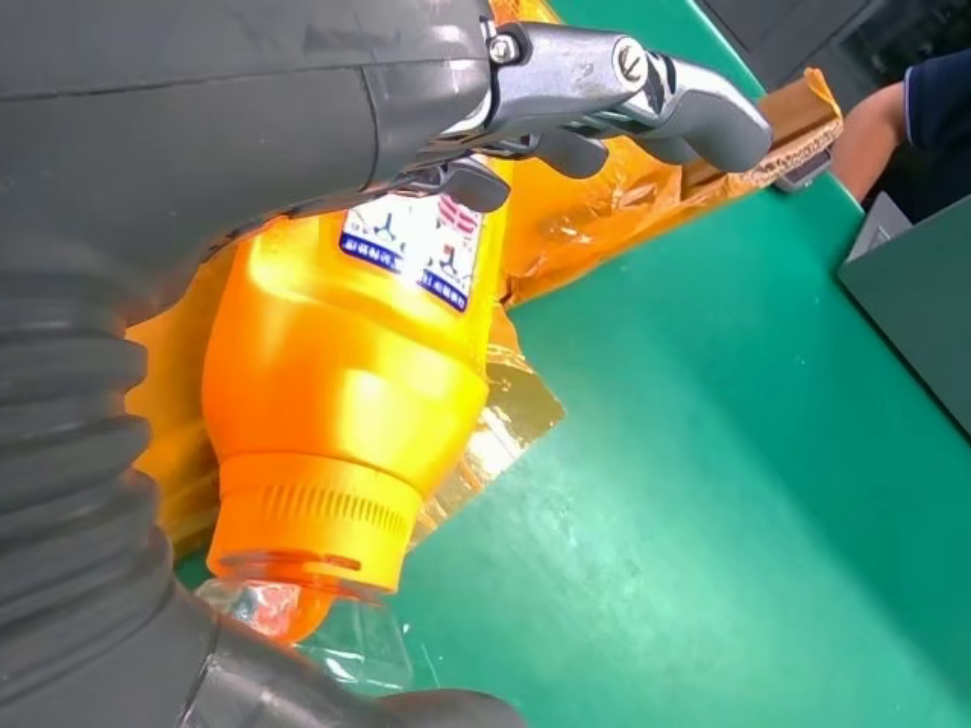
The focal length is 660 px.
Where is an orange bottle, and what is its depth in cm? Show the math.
Location: (346, 355)
Edge pixels: (204, 401), (470, 430)
Span in pixels = sqrt((470 - 204)^2 + (430 - 401)^2) = 268 px
Physical span: about 6.3 cm
Depth = focal length * physical span / span in pixels = 660 * 6.3 / 268 = 15.5 cm
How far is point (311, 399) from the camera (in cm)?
14.2
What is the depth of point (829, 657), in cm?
28.4
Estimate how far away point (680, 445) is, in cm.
28.3
